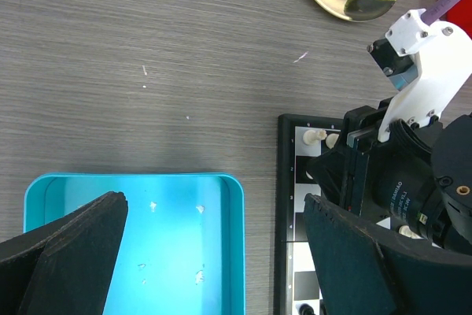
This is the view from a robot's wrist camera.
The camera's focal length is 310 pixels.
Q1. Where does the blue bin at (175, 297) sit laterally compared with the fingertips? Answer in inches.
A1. My estimate is 1.7 in to the left.

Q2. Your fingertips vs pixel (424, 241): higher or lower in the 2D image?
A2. In the 2D image, the fingertips appear higher than pixel (424, 241).

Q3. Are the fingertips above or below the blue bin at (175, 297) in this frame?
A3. In the frame, the fingertips are above the blue bin at (175, 297).

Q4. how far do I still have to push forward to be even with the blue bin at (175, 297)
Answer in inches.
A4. Around 0.6 in to go.

